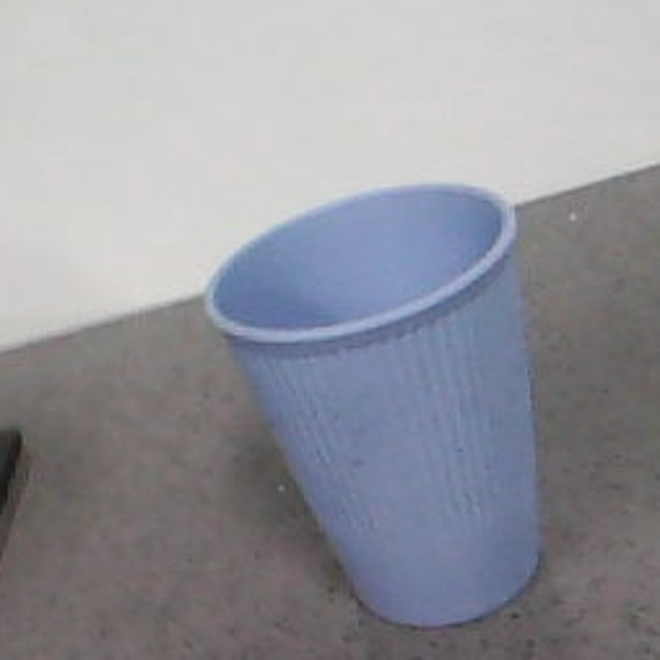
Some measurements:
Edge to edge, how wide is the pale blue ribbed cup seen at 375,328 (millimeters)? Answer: 67 millimeters.
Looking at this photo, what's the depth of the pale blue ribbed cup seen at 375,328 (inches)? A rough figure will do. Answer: 12 inches.
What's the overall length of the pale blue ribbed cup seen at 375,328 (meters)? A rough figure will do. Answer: 0.12 meters.
